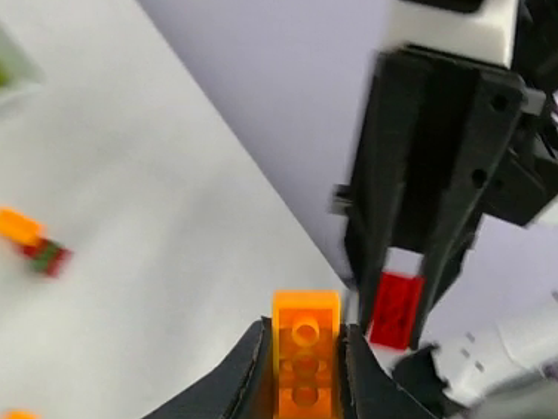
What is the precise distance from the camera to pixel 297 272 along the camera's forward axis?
79.1 cm

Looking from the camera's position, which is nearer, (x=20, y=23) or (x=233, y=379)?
(x=233, y=379)

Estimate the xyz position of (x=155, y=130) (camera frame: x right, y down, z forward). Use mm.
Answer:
(-137, -87, 674)

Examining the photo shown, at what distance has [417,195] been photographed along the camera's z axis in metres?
0.253

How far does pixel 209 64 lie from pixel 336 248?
12.95 inches

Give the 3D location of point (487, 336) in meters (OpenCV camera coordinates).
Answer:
(0.221, 0.134, 0.590)

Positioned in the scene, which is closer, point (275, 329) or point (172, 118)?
point (275, 329)

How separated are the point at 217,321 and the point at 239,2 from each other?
43.2cm

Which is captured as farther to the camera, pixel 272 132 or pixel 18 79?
pixel 272 132

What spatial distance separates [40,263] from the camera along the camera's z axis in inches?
17.13

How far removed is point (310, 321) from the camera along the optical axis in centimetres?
13.3

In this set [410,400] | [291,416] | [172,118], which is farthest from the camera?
[172,118]

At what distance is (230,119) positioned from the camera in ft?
2.827

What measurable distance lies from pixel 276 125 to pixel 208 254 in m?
0.280

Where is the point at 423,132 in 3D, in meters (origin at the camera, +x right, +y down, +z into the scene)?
(0.063, -0.033, 0.253)

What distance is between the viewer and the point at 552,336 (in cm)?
54.4

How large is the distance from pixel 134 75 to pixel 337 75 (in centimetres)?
26.9

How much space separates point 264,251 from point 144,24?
327 millimetres

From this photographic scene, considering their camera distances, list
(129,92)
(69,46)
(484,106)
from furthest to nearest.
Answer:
(129,92), (69,46), (484,106)

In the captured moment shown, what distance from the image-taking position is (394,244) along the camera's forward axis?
0.253 metres

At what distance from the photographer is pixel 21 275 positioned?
1.418 ft

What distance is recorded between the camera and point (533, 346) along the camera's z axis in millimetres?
554

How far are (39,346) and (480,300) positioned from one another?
2.332 feet
